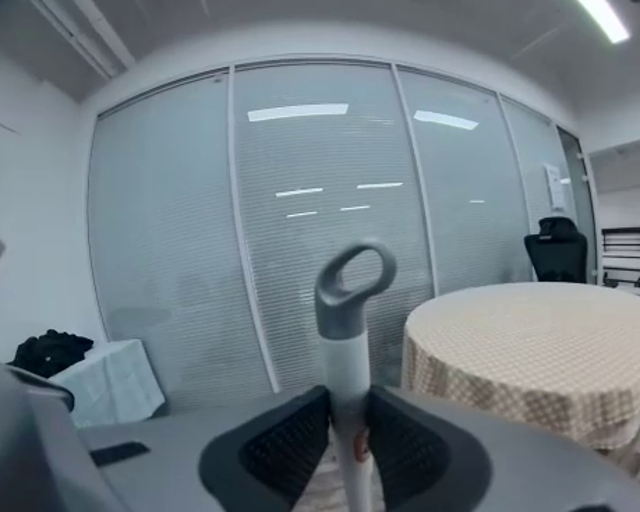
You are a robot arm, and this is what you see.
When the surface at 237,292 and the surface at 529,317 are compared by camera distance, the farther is the surface at 237,292.
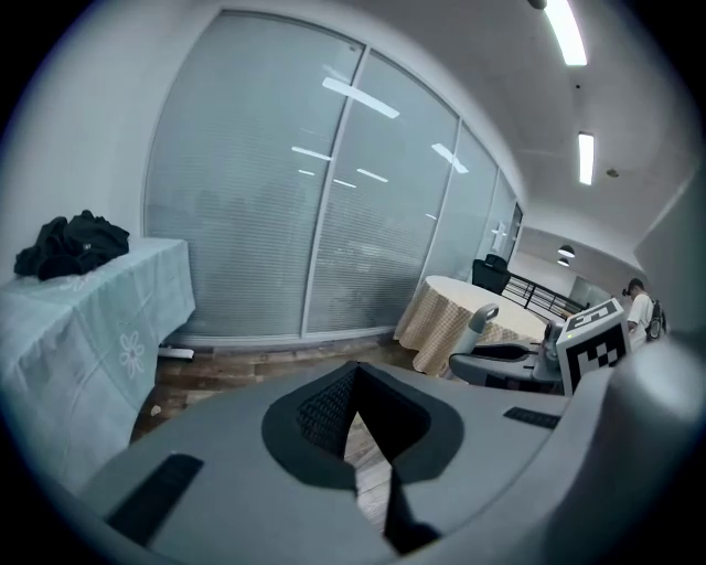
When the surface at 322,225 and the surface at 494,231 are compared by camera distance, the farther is the surface at 494,231.
